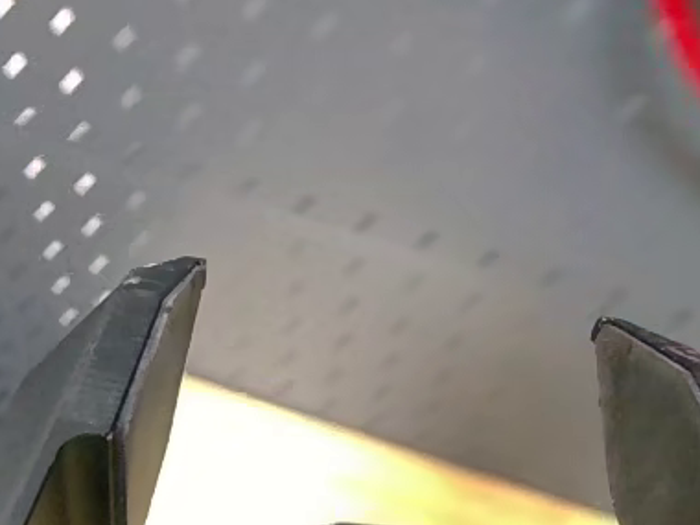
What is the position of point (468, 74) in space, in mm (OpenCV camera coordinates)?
(34, -54, 211)

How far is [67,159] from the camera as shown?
11.06 inches

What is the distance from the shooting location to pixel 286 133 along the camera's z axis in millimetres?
244

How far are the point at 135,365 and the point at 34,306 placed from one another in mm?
297

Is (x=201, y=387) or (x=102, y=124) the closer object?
(x=102, y=124)

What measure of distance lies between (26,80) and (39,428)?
0.213m

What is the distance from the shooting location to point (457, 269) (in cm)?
26.3

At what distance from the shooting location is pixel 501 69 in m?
0.207

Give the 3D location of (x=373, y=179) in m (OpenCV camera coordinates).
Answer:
(0.007, -0.028, 0.246)

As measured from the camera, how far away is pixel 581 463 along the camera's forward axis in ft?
1.040

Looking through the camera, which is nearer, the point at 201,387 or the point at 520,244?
the point at 520,244

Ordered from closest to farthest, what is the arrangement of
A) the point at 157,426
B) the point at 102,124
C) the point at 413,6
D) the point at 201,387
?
1. the point at 157,426
2. the point at 413,6
3. the point at 102,124
4. the point at 201,387

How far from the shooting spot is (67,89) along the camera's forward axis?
0.843 ft

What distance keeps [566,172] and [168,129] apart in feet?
0.446

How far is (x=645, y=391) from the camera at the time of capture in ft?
0.340

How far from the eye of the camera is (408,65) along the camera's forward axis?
0.703 feet

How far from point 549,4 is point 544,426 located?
0.603 ft

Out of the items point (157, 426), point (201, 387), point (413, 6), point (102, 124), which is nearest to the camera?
point (157, 426)

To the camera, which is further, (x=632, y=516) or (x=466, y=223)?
(x=466, y=223)

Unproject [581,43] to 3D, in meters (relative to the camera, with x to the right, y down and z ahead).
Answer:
(0.062, -0.059, 0.196)

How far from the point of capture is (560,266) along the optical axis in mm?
249

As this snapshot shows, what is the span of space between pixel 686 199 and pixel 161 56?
0.171m

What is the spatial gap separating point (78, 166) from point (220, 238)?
0.199ft
